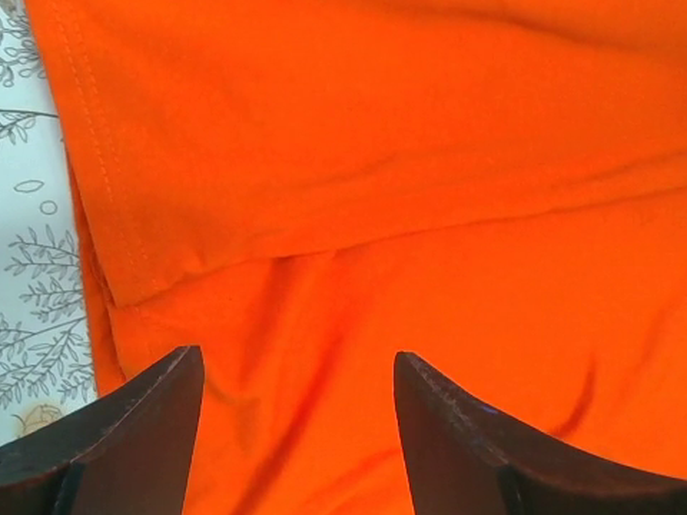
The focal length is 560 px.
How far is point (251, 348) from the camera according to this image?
0.834ft

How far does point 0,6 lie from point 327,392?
0.698ft

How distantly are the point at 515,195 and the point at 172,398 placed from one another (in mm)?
218

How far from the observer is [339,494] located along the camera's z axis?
27.3 cm

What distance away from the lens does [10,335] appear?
0.744ft

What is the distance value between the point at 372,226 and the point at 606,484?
202mm

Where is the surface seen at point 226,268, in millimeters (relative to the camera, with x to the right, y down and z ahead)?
(-52, 5, 245)

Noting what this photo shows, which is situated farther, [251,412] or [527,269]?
[527,269]

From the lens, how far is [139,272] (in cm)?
23.0

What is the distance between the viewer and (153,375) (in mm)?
115

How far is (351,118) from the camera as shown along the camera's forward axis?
0.842 ft

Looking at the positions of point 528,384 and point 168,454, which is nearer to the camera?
point 168,454

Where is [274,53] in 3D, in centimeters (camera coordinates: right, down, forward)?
(-3.0, -8.7, 24.4)

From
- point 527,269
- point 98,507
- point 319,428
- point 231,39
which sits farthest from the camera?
point 527,269

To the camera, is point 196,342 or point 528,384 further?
point 528,384

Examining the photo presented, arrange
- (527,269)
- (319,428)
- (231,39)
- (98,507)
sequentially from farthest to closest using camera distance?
(527,269)
(319,428)
(231,39)
(98,507)

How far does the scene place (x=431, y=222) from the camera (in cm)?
27.3

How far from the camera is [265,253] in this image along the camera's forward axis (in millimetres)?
247

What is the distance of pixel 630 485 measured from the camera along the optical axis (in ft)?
0.211

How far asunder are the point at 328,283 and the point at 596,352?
0.524ft

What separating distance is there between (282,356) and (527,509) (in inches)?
7.95

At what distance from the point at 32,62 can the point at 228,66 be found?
79 millimetres

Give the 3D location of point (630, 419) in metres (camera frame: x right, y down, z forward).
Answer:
(0.163, 0.093, 0.325)
